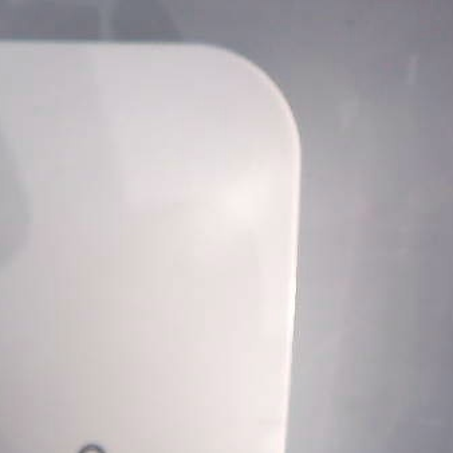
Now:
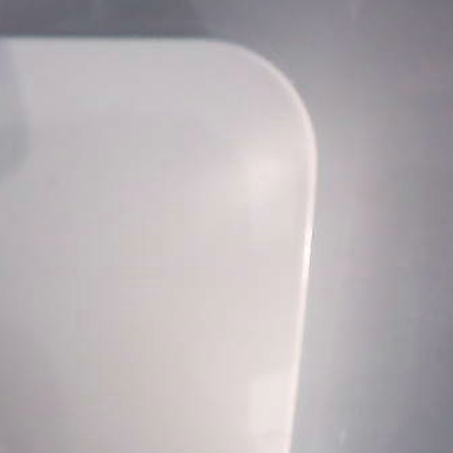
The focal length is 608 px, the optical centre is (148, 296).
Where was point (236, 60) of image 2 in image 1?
moved
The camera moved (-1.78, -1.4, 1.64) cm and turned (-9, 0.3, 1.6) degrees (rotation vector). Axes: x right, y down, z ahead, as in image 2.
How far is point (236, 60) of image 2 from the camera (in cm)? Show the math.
Match in image 1: it moved, so can't triangulate
Estimated depth ≈ 7.4 cm
